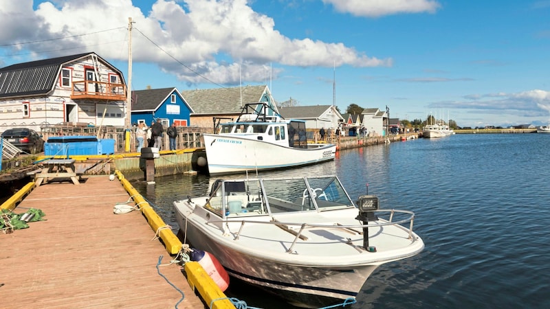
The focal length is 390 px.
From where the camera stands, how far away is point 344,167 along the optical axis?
30969 millimetres

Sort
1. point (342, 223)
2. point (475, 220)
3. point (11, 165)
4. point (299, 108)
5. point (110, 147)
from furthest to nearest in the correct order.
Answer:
1. point (299, 108)
2. point (110, 147)
3. point (11, 165)
4. point (475, 220)
5. point (342, 223)

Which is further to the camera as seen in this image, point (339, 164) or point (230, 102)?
point (230, 102)

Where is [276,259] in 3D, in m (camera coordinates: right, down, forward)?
(0.02, 1.63, 6.10)

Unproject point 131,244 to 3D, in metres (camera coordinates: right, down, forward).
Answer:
(-2.77, 1.73, 7.57)

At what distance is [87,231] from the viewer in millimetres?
8516

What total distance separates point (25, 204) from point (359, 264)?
996 centimetres

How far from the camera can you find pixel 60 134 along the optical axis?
22891mm

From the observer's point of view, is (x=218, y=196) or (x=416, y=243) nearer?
(x=416, y=243)

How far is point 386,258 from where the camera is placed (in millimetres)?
5906

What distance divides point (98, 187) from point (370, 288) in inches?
439

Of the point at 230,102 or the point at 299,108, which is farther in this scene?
the point at 299,108

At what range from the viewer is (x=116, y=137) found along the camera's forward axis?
23859 millimetres

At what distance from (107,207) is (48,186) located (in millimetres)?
5222

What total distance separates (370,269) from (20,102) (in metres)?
32.5

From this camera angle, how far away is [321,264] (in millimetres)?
5781

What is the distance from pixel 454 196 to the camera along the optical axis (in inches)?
671

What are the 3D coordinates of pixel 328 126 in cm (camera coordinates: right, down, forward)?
(938, -502, 6894)

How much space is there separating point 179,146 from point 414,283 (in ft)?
72.4

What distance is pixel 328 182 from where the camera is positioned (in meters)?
8.91

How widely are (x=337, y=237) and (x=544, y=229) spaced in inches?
341

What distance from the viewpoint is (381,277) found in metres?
8.41

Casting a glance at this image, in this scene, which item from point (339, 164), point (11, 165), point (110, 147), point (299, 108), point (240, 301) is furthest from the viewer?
point (299, 108)
